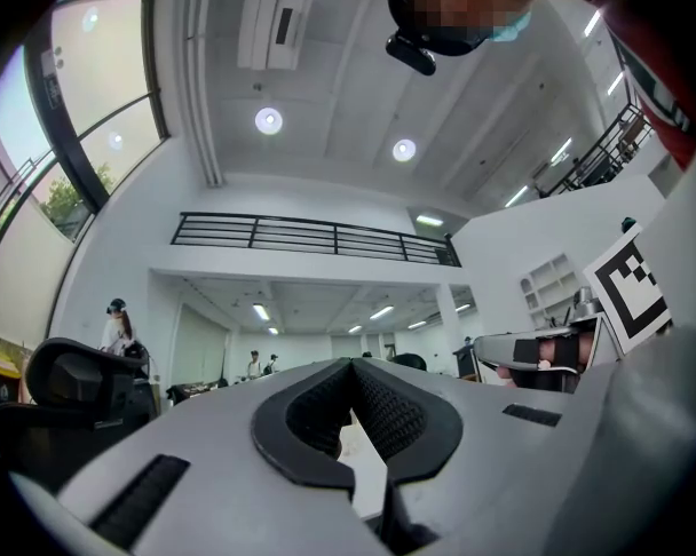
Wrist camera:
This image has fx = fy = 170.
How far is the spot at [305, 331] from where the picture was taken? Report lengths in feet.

20.6

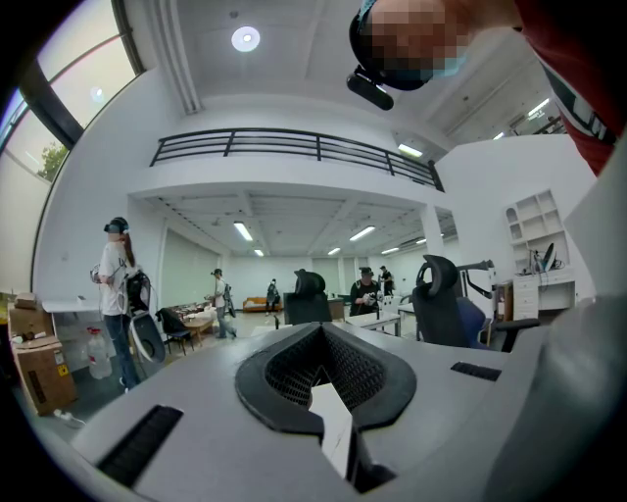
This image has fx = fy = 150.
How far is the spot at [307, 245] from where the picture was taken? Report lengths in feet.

18.3

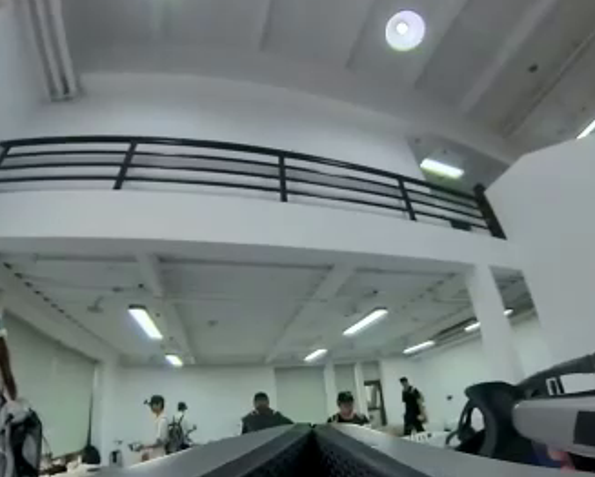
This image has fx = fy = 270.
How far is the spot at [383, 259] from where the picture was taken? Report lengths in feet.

7.9

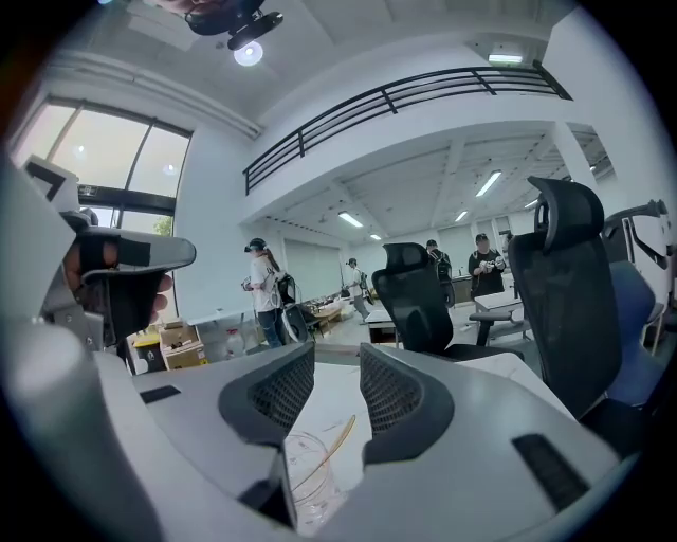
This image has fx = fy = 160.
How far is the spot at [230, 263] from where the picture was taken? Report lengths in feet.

8.0

